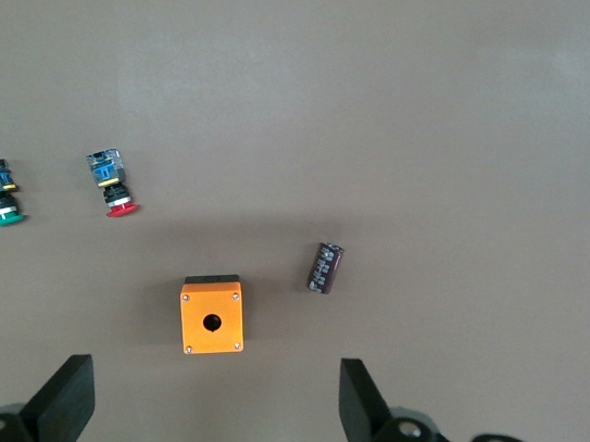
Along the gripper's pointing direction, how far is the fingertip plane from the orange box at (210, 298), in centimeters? 32.7 centimeters along the approach axis.
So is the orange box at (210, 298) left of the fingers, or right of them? I'm going with left.
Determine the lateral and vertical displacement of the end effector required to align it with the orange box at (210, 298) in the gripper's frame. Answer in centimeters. Shift 3.1 centimeters to the left and 7.6 centimeters down.
